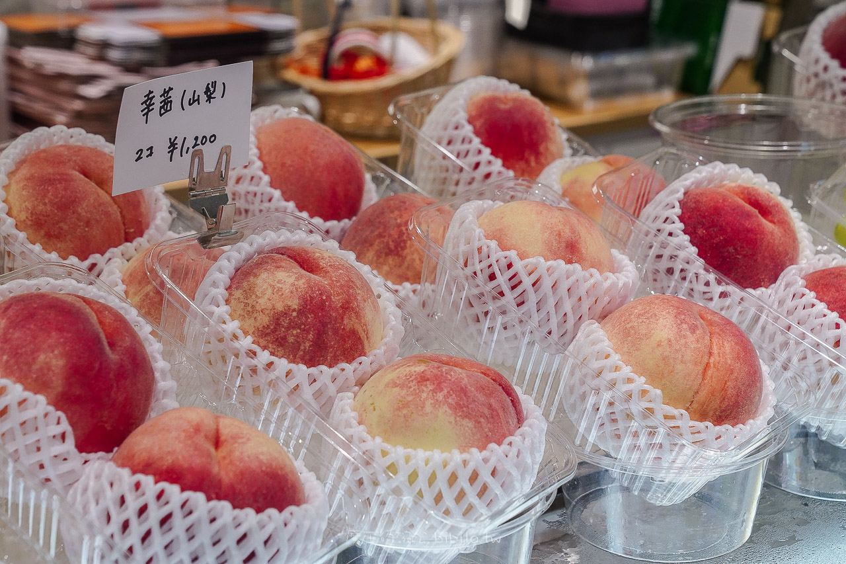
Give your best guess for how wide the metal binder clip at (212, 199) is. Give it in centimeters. ~2.1 cm
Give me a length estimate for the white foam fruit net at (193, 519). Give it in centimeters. ~10.4 cm
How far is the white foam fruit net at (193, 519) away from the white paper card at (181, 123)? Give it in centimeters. ~22.3 cm
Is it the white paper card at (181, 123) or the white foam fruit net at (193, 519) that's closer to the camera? The white foam fruit net
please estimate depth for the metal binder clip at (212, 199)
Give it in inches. ~26.3 in
